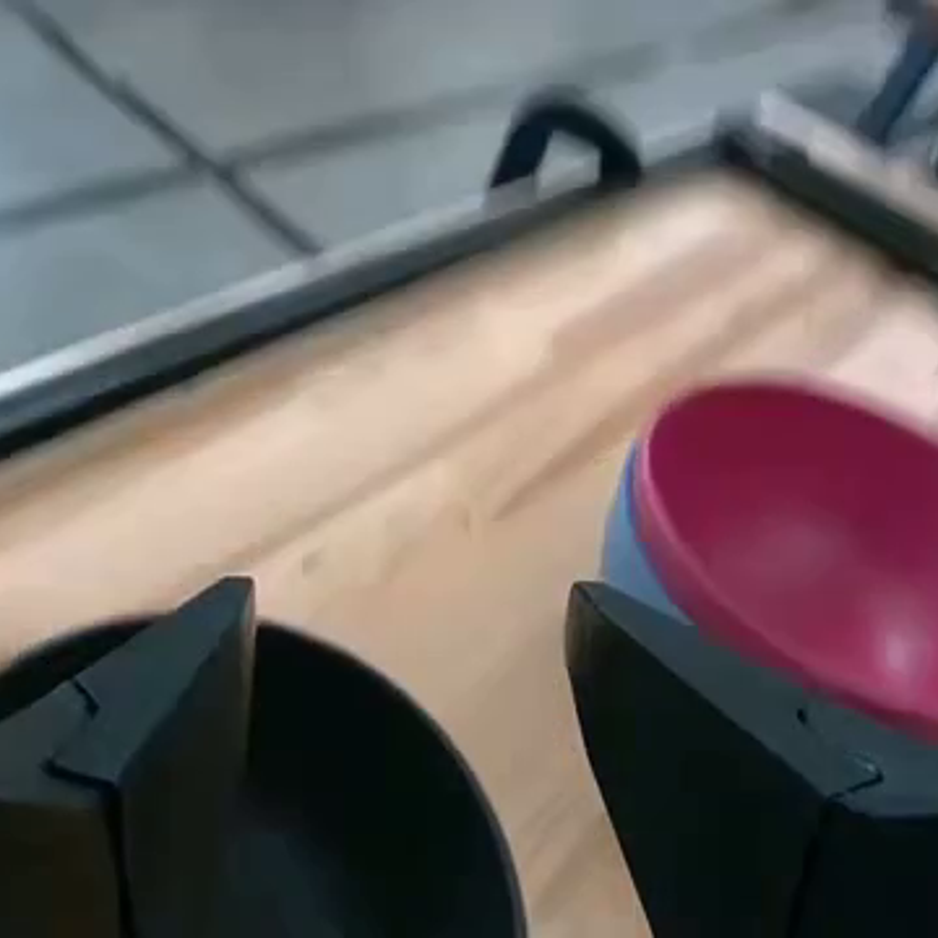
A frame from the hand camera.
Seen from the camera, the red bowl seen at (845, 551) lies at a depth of 34.3cm.
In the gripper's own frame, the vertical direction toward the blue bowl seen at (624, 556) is down.
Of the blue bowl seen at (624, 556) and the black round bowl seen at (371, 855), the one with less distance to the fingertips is the black round bowl.
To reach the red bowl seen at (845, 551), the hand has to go right.
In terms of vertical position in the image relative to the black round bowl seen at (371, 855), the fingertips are further up.
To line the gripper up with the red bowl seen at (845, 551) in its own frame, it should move 19.2cm to the right and 9.0cm down.
